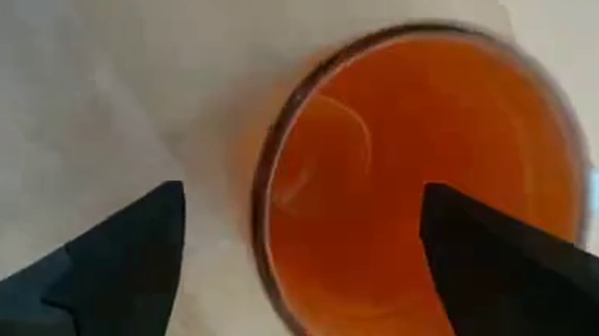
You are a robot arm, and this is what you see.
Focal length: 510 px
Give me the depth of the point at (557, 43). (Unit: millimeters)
I'd estimate 228 mm.

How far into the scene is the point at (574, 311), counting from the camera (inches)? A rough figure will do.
Depth: 3 in.

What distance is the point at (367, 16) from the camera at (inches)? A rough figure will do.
I'd say 8 in.

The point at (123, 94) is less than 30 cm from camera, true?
yep

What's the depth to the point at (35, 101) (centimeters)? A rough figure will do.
It's roughly 17 cm from the lens.

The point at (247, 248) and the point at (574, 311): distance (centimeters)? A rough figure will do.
Estimated: 15 cm.

